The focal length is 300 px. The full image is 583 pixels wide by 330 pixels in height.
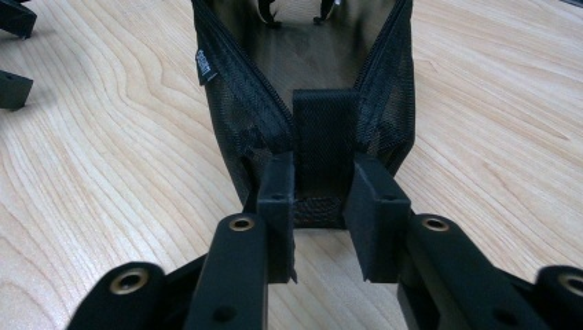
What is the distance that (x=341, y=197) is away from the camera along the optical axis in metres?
0.097

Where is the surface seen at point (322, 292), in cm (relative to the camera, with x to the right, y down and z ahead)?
(1.4, 5.6, 13.1)

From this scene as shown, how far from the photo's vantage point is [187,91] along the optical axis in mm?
211

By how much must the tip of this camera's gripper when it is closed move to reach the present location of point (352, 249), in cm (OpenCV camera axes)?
(2.1, 3.4, 3.0)

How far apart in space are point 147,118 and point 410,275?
18.2cm

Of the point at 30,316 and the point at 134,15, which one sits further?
the point at 134,15

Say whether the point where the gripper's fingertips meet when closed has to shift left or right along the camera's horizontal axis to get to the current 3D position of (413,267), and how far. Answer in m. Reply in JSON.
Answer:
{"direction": "right", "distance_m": 0.020}

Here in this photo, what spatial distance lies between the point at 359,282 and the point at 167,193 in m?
0.108

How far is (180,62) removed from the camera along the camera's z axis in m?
0.231

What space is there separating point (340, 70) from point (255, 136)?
14.5 cm

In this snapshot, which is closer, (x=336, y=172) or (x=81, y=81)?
(x=336, y=172)

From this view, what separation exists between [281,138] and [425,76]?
17.2cm

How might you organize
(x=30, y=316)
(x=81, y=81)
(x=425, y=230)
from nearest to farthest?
(x=425, y=230)
(x=30, y=316)
(x=81, y=81)

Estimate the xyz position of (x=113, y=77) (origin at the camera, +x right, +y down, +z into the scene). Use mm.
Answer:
(-132, -64, 220)

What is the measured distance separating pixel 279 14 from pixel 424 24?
0.130 m

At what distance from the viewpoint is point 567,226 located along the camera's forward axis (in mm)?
150

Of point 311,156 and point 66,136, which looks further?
point 66,136

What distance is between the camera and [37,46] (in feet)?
0.806

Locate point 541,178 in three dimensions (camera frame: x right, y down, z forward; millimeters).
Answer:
(142, 8, 168)

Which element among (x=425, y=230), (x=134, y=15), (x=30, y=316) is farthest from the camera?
(x=134, y=15)

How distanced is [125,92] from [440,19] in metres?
0.275

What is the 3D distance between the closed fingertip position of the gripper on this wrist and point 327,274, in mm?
50

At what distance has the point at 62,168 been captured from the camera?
170 millimetres

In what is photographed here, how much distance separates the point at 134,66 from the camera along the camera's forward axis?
22.9 centimetres

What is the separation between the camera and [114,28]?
26.2cm

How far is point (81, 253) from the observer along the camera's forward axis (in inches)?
5.54

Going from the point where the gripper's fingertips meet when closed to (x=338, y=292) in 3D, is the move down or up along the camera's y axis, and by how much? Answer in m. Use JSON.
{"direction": "down", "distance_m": 0.049}
